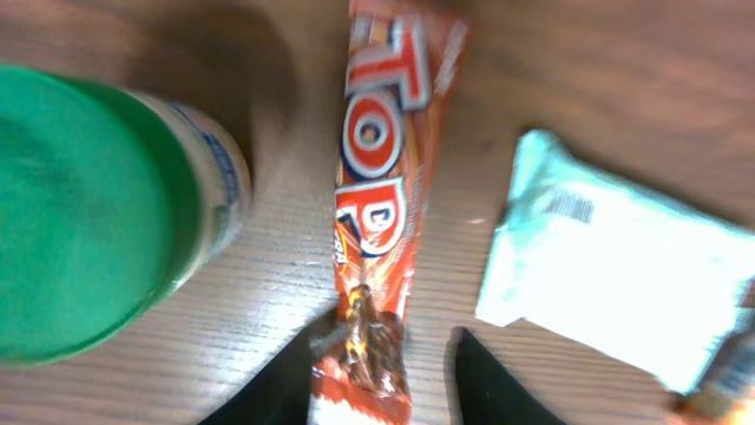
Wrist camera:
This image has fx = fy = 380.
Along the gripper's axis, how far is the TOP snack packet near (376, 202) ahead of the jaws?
58 mm

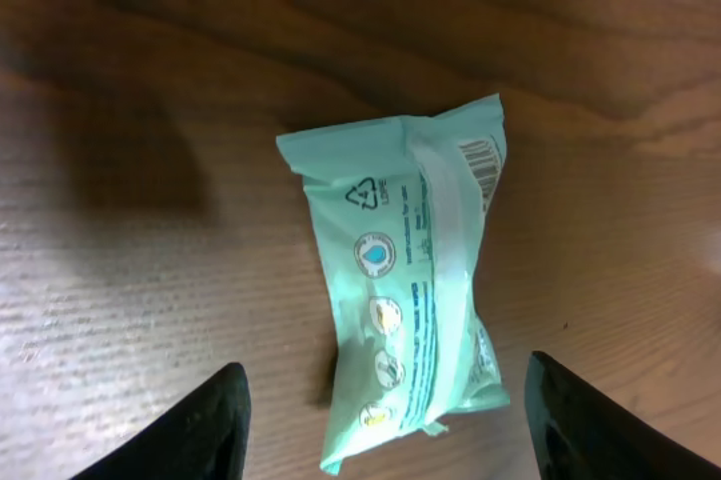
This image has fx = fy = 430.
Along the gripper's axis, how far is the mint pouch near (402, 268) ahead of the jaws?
41 mm

